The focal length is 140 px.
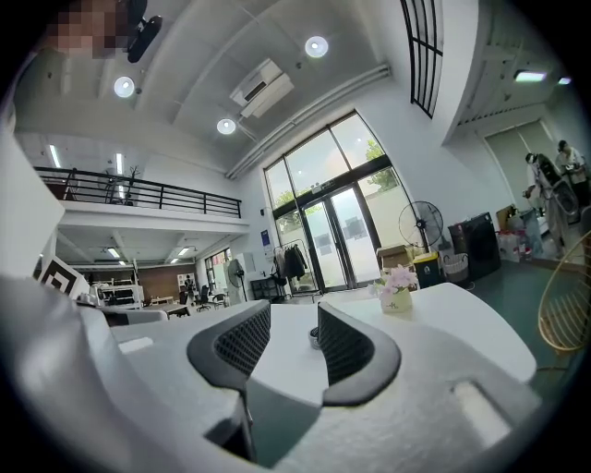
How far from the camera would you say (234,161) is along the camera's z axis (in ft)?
17.135

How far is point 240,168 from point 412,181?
16.738 ft

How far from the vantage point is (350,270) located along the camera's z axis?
10.130ft

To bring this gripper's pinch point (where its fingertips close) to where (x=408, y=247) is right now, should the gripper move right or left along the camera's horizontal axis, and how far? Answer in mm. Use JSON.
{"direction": "right", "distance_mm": 2198}

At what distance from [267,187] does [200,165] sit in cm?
251.1

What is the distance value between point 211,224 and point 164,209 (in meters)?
1.347

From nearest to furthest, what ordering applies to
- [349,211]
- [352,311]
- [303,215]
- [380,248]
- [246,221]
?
[352,311]
[380,248]
[349,211]
[303,215]
[246,221]

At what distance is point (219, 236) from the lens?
512.0 cm

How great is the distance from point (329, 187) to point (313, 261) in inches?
76.46

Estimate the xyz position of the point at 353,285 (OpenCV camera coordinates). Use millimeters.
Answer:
(1431, 1219, 3023)

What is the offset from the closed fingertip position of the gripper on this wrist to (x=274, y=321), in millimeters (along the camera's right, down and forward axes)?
(-85, 410, 547)

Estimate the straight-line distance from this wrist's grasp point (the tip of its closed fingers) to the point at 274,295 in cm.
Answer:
412.0

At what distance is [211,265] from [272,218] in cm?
441.7

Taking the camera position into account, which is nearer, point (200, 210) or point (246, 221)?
point (200, 210)

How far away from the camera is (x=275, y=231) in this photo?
13.925 feet

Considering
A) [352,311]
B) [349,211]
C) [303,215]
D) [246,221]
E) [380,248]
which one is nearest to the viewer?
[352,311]

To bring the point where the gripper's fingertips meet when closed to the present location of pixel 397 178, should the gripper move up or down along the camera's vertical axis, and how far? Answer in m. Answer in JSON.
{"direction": "up", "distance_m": 1.241}

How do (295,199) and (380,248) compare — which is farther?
(295,199)

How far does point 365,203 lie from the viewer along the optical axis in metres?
2.938

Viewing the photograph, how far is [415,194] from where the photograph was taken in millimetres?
2113

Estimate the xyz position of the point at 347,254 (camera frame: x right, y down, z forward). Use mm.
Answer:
(1302, 502, 3139)

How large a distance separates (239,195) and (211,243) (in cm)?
239.4

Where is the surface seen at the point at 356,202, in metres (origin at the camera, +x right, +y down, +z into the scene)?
(1.510, -0.713, 3.059)

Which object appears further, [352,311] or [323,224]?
[323,224]

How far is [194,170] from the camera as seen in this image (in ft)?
12.733

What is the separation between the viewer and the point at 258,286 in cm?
407.5

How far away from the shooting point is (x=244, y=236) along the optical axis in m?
4.821
